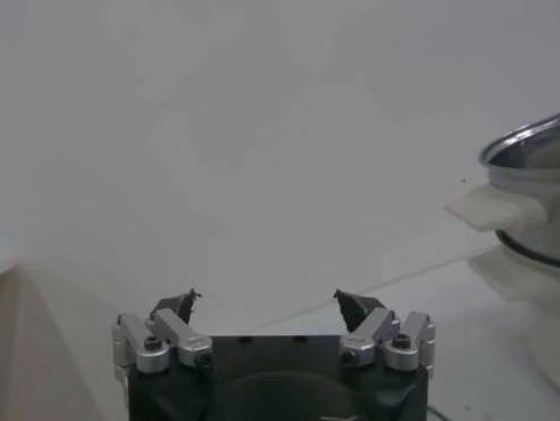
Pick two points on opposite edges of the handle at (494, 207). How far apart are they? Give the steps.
True span ≈ 8.0 cm
Endpoints: (445, 206), (545, 209)
Apparent span = √((545 - 445)² + (209 - 206)²) = 100 px
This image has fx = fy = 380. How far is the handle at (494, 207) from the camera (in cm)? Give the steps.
Distance = focal length · true span / apparent span = 380 · 8.0 / 100 = 30.4 cm
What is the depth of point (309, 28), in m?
0.564
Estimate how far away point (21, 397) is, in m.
0.705
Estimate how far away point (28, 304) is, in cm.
65.8
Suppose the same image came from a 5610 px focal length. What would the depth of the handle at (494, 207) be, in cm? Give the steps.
Distance = focal length · true span / apparent span = 5610 · 8.0 / 100 = 448.8 cm
